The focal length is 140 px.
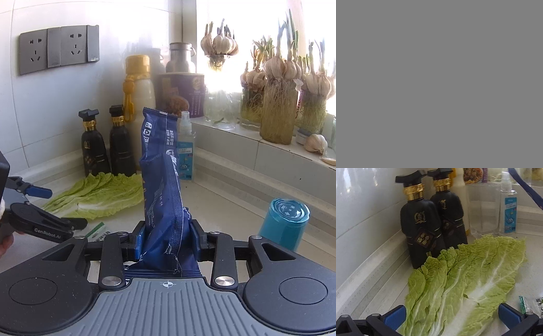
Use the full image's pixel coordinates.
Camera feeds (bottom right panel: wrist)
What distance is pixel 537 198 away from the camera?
138mm

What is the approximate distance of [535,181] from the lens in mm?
271

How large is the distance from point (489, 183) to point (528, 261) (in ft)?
0.678

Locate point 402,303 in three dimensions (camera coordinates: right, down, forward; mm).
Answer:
(-52, 69, 177)

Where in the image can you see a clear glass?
(482, 208)

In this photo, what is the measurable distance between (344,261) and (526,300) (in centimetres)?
23.2

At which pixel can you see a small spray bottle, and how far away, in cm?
[508, 206], 26.0 cm

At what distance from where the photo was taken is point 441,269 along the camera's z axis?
208 mm

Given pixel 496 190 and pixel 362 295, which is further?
pixel 496 190

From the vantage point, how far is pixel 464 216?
277mm

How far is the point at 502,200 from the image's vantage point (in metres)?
0.256

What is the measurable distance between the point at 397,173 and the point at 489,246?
212 millimetres

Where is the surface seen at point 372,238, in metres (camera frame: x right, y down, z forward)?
(-0.099, -0.022, 0.187)

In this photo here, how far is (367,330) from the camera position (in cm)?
7.2

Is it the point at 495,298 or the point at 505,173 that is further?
the point at 505,173

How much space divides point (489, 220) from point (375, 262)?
0.814 feet

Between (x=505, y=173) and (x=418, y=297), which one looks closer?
(x=418, y=297)

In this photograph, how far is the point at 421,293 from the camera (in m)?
0.180

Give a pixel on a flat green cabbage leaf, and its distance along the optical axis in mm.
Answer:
[462,280], 178 mm

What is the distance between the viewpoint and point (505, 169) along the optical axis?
300 millimetres
